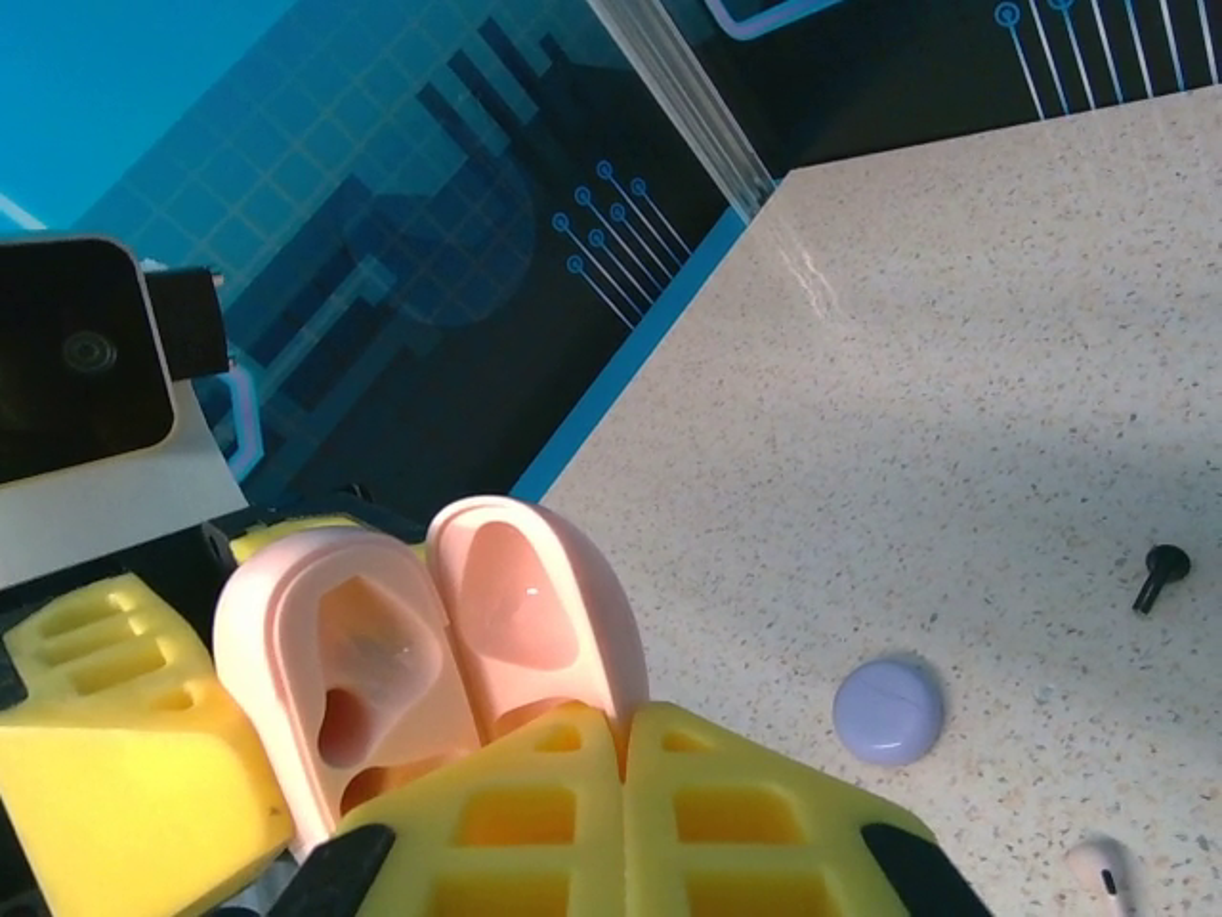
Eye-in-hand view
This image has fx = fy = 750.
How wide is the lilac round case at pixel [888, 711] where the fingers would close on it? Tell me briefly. The lilac round case at pixel [888, 711] measures 1.9 in across.
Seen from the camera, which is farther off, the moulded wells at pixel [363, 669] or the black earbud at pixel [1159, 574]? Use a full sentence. Measured from the camera, the farther of the moulded wells at pixel [363, 669] and the black earbud at pixel [1159, 574] is the black earbud.
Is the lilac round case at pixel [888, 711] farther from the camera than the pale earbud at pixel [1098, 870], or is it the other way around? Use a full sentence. Between the lilac round case at pixel [888, 711] and the pale earbud at pixel [1098, 870], the greater distance from the camera belongs to the lilac round case.
